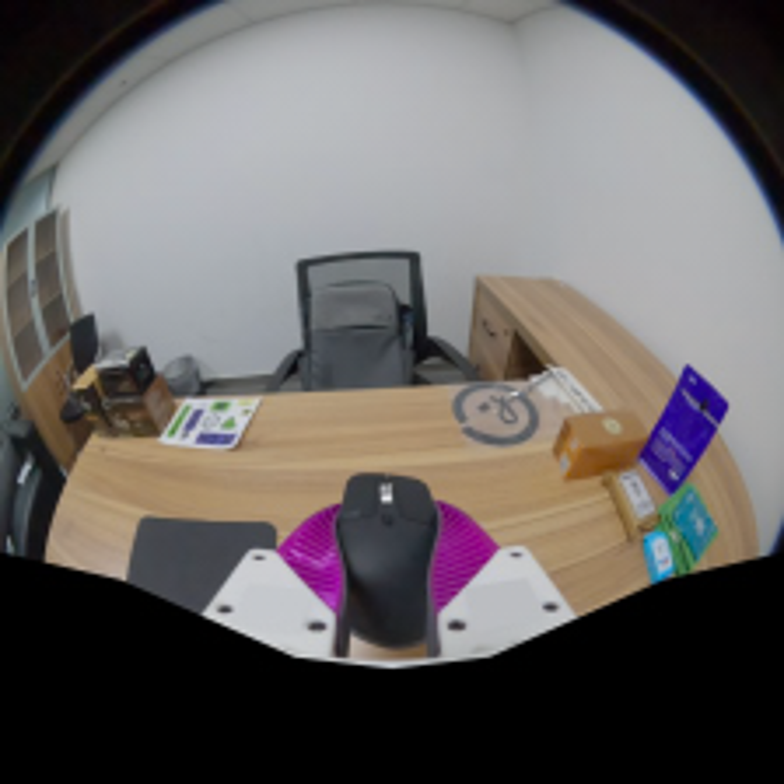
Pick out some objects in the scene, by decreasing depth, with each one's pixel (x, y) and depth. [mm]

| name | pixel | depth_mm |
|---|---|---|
| wooden cabinet | [498, 348] | 1044 |
| black office chair | [362, 313] | 905 |
| white printed paper | [582, 400] | 542 |
| white printed paper | [201, 421] | 521 |
| brown cardboard box | [145, 414] | 442 |
| brown cardboard box | [593, 442] | 358 |
| black mouse pad | [183, 561] | 290 |

